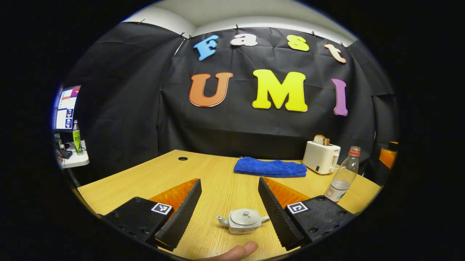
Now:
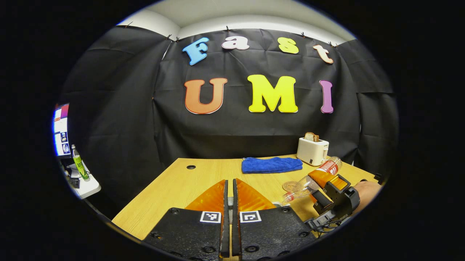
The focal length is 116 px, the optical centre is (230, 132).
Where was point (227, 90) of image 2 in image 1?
[232, 84]
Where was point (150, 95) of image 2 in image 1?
[159, 87]
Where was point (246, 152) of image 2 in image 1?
[247, 151]
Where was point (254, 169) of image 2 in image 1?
[246, 168]
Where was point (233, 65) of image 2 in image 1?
[239, 60]
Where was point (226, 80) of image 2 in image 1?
[231, 75]
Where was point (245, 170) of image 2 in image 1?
[236, 169]
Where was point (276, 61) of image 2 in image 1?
[285, 57]
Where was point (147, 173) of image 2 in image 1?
[143, 161]
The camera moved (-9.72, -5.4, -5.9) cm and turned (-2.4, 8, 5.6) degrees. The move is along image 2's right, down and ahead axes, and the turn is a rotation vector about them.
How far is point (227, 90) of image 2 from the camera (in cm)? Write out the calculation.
Same point in image 1: (232, 84)
Lens distortion: too large to triangulate
Estimated depth ≈ 71.3 cm
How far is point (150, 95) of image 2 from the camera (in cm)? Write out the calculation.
Same point in image 1: (159, 87)
Lens distortion: too large to triangulate
Estimated depth ≈ 66.1 cm
